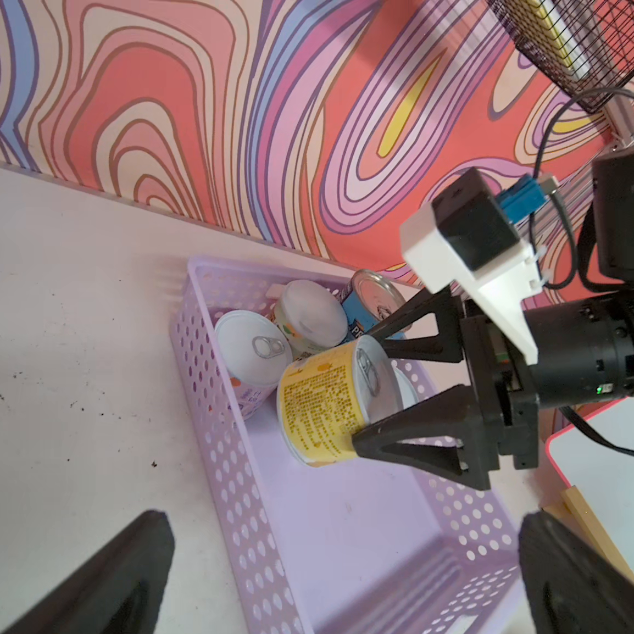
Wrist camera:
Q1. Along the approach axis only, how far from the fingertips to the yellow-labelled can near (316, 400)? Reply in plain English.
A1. To be level with the yellow-labelled can near (316, 400), the gripper must still advance 0.13 m.

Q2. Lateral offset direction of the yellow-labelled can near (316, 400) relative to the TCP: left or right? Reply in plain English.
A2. To reach the yellow-labelled can near (316, 400), the hand has to go left.

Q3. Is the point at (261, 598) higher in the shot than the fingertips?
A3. No.

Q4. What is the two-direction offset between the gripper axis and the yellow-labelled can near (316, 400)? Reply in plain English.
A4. The sideways and vertical offset from the gripper's axis to the yellow-labelled can near (316, 400) is 0.02 m left and 0.06 m down.

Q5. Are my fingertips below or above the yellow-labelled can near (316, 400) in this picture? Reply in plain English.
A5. In the picture, the fingertips are below the yellow-labelled can near (316, 400).

